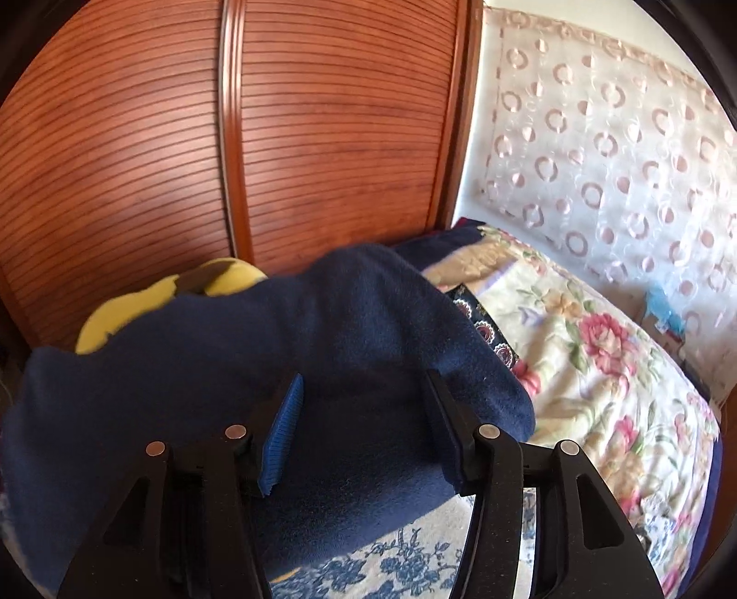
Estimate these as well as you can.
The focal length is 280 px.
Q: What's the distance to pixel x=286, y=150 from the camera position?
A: 20.9 inches
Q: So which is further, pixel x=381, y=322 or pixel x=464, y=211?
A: Pixel x=464, y=211
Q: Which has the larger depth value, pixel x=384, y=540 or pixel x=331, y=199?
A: Pixel x=331, y=199
